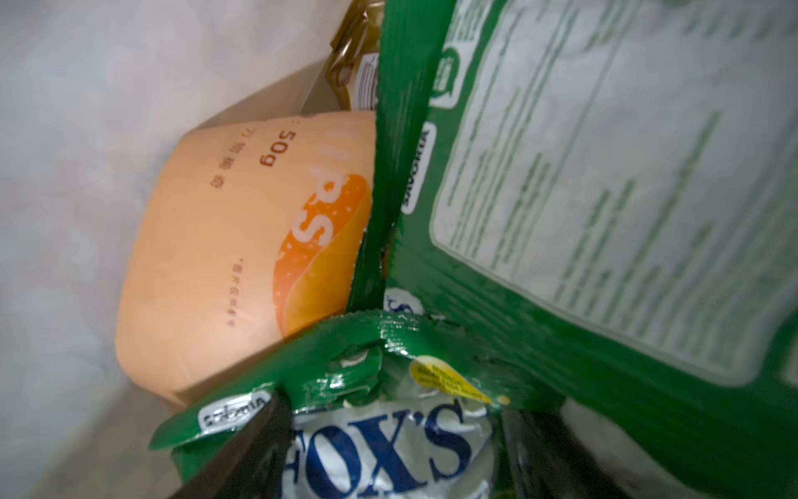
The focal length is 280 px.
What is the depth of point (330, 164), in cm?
8.6
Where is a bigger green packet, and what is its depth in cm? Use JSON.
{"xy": [583, 194], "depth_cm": 5.0}
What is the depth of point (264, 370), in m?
0.077
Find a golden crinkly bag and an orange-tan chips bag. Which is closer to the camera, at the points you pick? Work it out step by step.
Golden crinkly bag: at (353, 43), depth ≈ 12.4 cm
Orange-tan chips bag: at (225, 259), depth ≈ 8.3 cm
Comparison: 8.3 < 12.4
Closer to the camera: orange-tan chips bag
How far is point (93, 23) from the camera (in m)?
0.061
